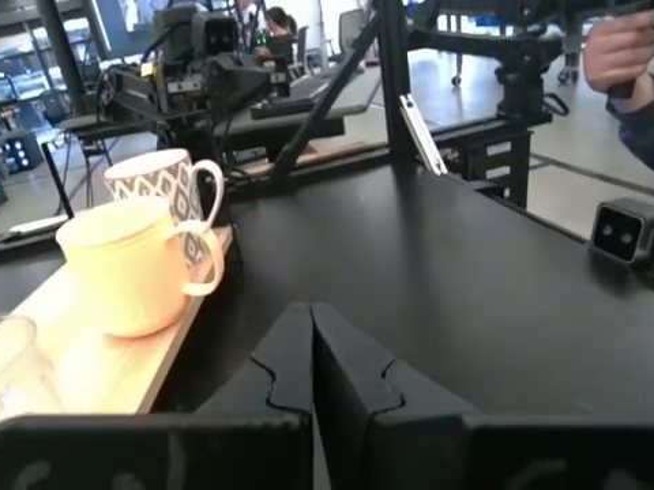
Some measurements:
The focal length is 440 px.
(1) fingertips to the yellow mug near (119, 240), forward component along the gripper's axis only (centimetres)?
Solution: Still 18.7 cm.
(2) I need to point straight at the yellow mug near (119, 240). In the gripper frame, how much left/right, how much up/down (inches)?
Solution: Move the gripper 4.4 in to the left and 1.6 in down.
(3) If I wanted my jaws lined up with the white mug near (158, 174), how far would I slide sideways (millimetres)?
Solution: Just about 110 mm to the left.
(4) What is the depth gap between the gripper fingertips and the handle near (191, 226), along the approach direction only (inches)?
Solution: 8.2 in more.
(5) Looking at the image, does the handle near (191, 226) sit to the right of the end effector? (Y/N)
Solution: N.
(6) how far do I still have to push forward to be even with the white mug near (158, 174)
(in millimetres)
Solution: Something like 296 mm.
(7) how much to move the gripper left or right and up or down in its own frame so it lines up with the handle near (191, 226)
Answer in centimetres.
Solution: To line the gripper up with the handle near (191, 226) in its own frame, it should move 6.7 cm to the left and 3.8 cm down.
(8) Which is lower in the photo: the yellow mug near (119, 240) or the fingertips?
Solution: In the photo, the fingertips appear lower than the yellow mug near (119, 240).
